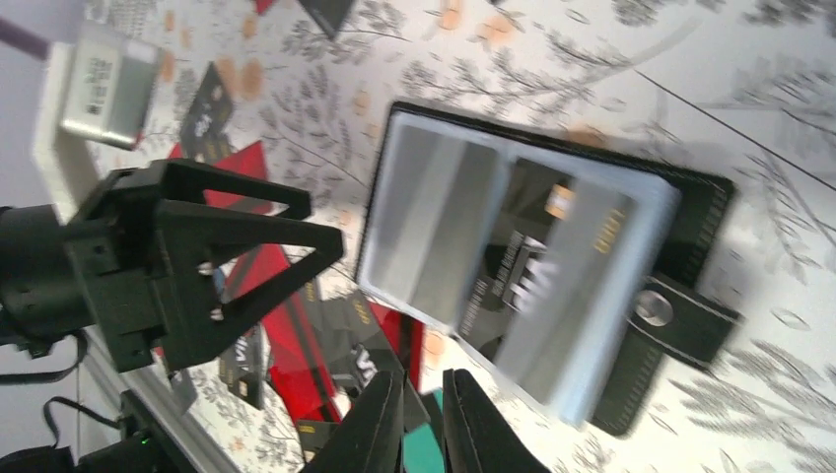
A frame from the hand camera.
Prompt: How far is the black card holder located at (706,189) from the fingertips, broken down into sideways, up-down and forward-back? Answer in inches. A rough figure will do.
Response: To get to the black card holder located at (706,189): 4 in to the right, 1 in up and 3 in forward.

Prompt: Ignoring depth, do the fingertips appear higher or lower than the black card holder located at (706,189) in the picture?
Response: In the picture, the fingertips appear lower than the black card holder located at (706,189).

